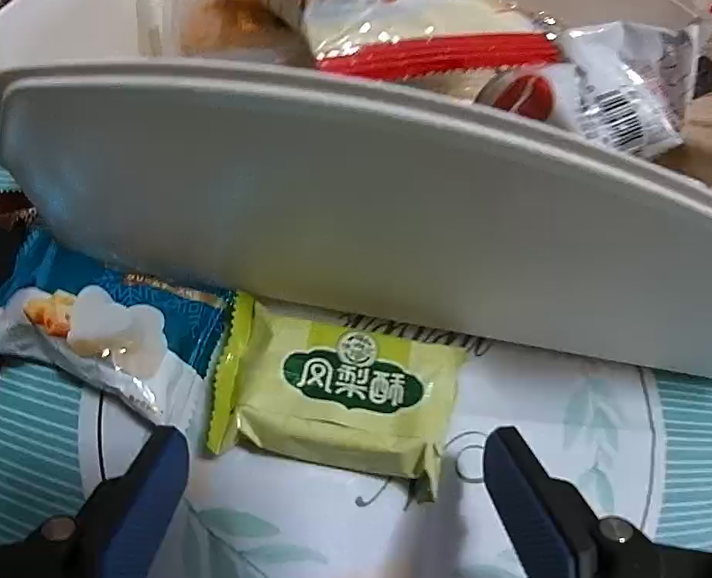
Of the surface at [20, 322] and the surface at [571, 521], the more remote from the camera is the surface at [20, 322].
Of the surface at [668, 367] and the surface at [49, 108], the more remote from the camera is the surface at [668, 367].
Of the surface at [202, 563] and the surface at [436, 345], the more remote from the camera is the surface at [436, 345].
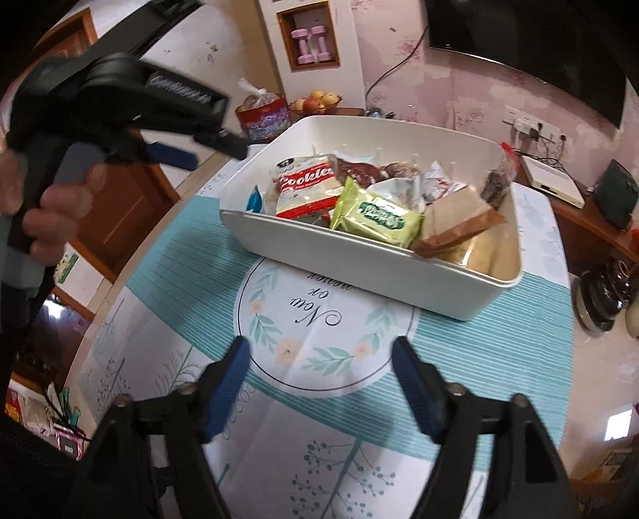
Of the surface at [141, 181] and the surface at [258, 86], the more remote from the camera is the surface at [258, 86].
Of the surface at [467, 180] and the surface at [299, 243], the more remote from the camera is the surface at [467, 180].
